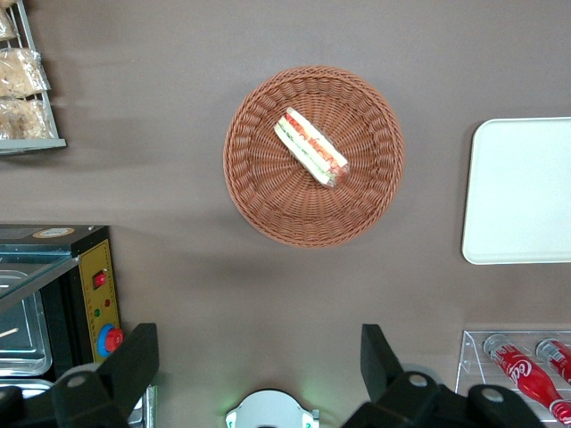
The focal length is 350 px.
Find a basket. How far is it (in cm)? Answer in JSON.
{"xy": [282, 201], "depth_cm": 62.6}
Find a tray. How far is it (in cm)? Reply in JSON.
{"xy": [518, 205], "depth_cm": 62.9}
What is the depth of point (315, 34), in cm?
56.8
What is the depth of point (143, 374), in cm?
13.4
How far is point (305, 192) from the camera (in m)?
0.623
